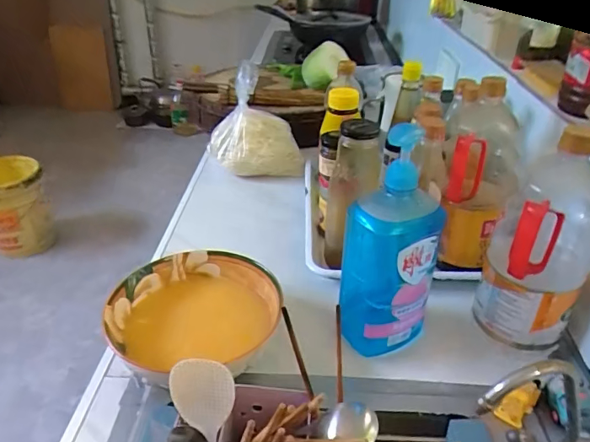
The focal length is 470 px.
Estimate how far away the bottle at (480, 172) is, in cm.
68.8
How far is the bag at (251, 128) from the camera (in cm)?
100.5
